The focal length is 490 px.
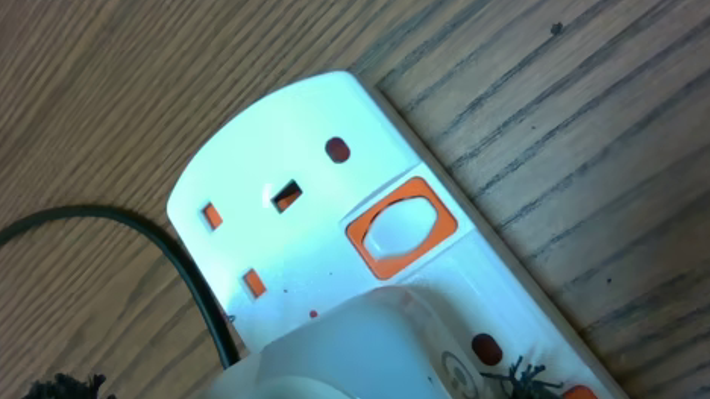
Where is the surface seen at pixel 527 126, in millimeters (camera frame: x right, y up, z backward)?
(41, 17, -125)

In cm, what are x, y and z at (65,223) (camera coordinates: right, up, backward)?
(-12.0, -1.0, -19.3)

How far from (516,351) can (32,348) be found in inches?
8.08

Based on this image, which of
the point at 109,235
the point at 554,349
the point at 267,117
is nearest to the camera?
the point at 554,349

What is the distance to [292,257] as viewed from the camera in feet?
0.392

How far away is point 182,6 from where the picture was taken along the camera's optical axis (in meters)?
0.168

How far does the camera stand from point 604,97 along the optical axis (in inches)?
4.68

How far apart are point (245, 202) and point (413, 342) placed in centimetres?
6.3

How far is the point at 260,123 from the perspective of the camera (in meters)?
0.124

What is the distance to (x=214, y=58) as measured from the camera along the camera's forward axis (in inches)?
6.40

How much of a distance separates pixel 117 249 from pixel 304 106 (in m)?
0.108

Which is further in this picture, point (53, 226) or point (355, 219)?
point (53, 226)

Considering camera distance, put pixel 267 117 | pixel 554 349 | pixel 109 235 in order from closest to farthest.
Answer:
1. pixel 554 349
2. pixel 267 117
3. pixel 109 235

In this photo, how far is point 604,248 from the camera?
0.118 m

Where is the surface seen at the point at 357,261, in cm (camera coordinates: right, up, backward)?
(0.0, -1.4, -11.2)

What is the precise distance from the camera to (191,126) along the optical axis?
16.6 cm

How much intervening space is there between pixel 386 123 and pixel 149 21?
0.110m

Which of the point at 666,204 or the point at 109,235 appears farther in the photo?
the point at 109,235

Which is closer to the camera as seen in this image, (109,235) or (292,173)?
(292,173)

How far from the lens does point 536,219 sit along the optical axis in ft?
0.406

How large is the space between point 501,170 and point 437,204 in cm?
2.5

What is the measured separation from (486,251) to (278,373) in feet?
0.170

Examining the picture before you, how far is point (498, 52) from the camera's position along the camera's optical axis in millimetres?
128
